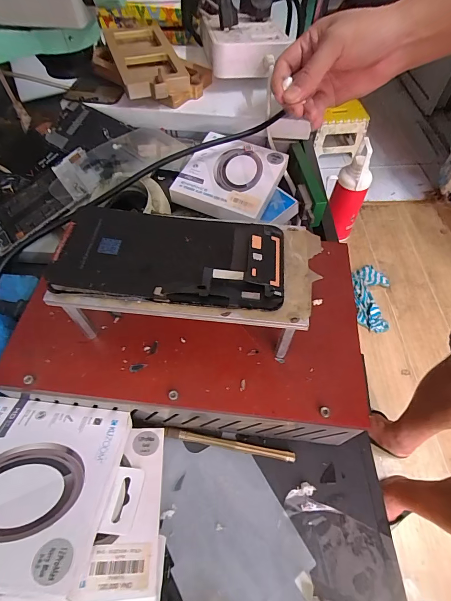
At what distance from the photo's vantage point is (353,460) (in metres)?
0.273

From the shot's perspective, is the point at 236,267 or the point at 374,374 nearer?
the point at 236,267

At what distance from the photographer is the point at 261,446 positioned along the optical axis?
0.273 meters

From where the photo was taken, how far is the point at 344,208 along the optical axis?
1.366m

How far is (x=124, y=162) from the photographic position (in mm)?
374

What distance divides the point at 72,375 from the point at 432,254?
158.4cm

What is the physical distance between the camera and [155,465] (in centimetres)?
23.8

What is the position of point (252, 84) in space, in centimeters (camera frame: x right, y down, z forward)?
(3.6, -29.0, 43.7)

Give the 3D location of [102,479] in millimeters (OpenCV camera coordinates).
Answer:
(-79, 115, 210)

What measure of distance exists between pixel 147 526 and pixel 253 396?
107 mm

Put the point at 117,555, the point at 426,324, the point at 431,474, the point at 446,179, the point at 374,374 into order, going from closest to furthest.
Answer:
1. the point at 117,555
2. the point at 431,474
3. the point at 374,374
4. the point at 426,324
5. the point at 446,179

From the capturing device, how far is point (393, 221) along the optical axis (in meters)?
1.515

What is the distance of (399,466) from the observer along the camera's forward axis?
38.08 inches

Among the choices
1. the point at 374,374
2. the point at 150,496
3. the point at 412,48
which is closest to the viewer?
the point at 150,496

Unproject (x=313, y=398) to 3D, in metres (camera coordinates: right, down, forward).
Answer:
(0.059, 0.066, 0.219)

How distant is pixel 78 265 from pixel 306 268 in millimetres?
144

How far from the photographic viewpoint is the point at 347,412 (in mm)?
213

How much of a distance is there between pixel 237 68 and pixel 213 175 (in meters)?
0.158

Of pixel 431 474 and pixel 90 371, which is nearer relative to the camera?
pixel 90 371

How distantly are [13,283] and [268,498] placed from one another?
1.006ft

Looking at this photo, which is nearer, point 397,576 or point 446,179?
point 397,576

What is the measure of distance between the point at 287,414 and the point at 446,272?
1.475m

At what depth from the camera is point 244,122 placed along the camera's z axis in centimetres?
41.3
